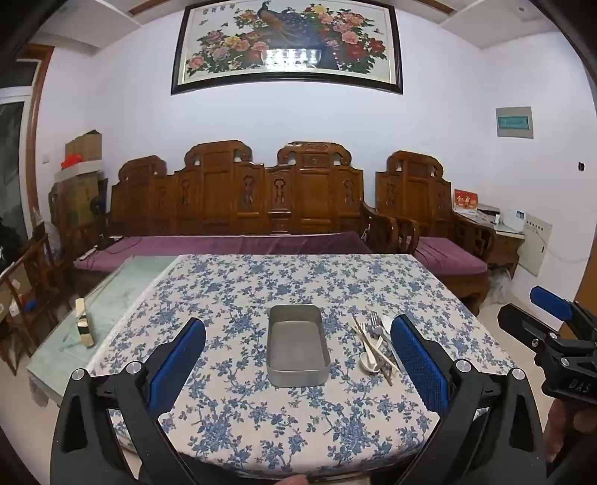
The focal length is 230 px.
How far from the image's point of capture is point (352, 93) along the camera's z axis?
4.467ft

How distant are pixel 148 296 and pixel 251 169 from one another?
1168 mm

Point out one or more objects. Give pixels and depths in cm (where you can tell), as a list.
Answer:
- table (231, 410): 33.1 cm
- carved wooden sofa (239, 209): 156.3 cm
- grey metal tray (299, 368)

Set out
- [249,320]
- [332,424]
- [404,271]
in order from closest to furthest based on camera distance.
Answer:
[332,424] → [249,320] → [404,271]

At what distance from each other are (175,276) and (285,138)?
121.0 centimetres

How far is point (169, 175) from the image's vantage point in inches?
59.17

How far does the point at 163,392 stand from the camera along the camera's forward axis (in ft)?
0.209

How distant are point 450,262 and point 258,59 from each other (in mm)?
1903

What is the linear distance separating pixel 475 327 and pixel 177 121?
211.9 cm

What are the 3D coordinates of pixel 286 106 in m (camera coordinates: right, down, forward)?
(-0.085, -1.054, 1.402)

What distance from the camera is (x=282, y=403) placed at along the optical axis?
0.356 meters

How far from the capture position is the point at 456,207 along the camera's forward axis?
1.574 meters

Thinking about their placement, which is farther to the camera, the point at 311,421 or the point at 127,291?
the point at 127,291

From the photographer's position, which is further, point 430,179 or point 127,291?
point 430,179

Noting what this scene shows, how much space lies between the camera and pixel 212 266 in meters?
0.854

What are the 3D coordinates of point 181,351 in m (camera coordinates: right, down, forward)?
(-0.052, 0.043, 0.086)

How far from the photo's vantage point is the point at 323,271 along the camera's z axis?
0.843m

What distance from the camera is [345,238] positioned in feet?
4.935
